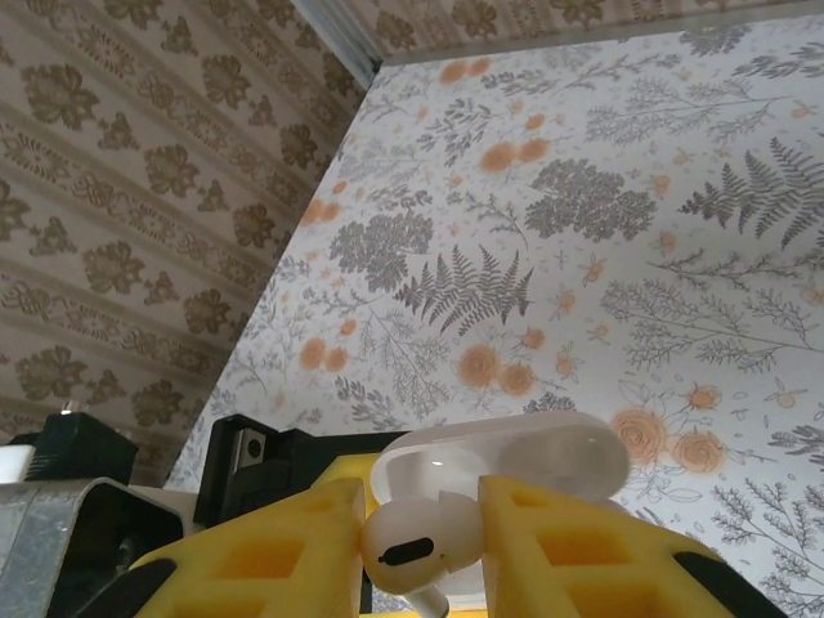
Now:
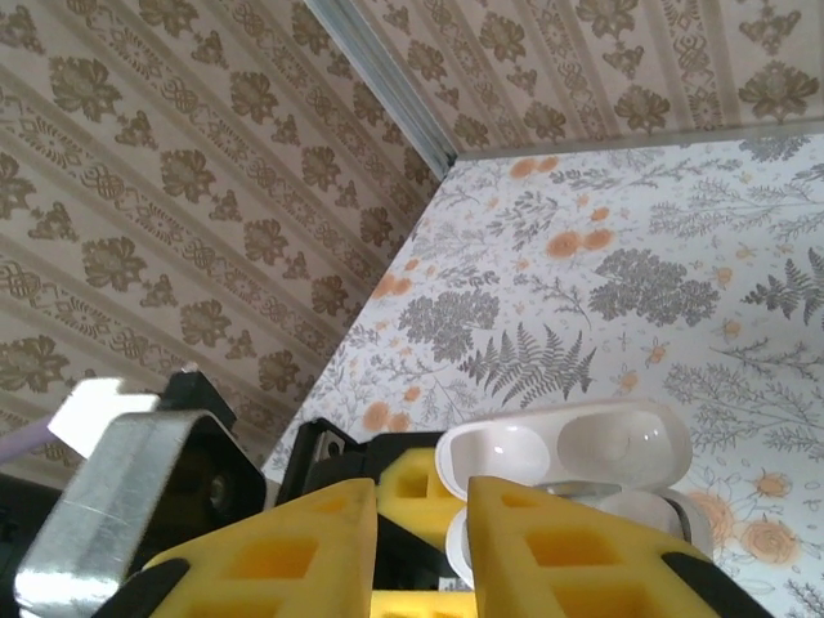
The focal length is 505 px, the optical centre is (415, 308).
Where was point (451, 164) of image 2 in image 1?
[376, 70]
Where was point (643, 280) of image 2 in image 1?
[580, 192]
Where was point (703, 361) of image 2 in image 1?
[640, 276]
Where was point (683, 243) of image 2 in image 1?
[620, 151]
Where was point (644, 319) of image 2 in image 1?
[581, 235]
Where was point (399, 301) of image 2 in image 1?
[329, 229]
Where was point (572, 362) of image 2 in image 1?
[509, 284]
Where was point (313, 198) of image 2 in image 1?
[222, 118]
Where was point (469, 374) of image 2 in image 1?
[405, 302]
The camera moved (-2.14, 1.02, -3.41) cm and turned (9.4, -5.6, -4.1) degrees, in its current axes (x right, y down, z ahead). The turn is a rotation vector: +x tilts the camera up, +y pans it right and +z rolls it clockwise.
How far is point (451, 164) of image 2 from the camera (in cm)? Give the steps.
Match in image 1: (376, 70)
Lens distortion: small
Without the rotation = (376, 70) rotated by (-9.4, 5.6, 4.1) degrees = (440, 165)
Shift in x = 440 − 451 = -11 px
Pixels from centre = 440 − 415 = 25 px
Depth = (focal length × move right − pixels from centre × move ahead) / shift = (505 × (-2.14) − 25 × (-3.41)) / (-11) = (-1080.7 − (-85.25)) / (-11) = -995.45 / (-11) = 90.5 cm
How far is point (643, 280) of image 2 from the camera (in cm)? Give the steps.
Match in image 1: (580, 192)
Lens distortion: small
Without the rotation = (580, 192) rotated by (-9.4, 5.6, 4.1) degrees = (637, 288)
Shift in y = 288 − 280 = 8 px, too small to triangulate
Depth ≈ 50.6 cm
